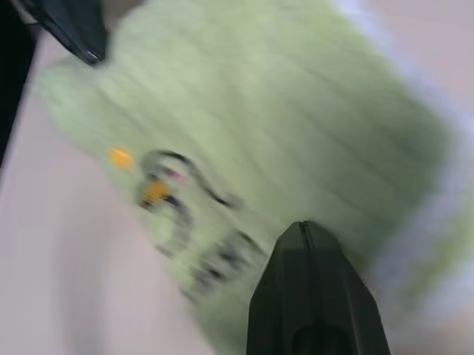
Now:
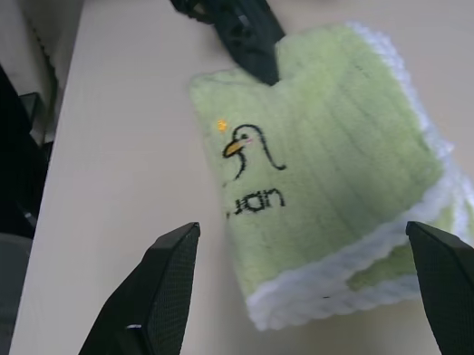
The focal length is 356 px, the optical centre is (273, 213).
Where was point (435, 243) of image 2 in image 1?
on the gripper
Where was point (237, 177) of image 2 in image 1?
moved
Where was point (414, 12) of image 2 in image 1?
out of view
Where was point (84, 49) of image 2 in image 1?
out of view
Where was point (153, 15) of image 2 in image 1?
out of view
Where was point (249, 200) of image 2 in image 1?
moved
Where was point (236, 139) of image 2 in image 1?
moved
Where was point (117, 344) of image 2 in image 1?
on the gripper
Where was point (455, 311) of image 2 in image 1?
on the gripper
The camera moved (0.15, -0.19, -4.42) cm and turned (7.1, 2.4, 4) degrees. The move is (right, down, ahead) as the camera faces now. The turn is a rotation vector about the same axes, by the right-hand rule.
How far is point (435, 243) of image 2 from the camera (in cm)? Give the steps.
In image 1: it moves with the camera, so can't triangulate
Depth ~ 10.4 cm
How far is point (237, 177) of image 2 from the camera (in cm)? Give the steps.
In image 1: it moved, so can't triangulate
Depth ~ 21.5 cm
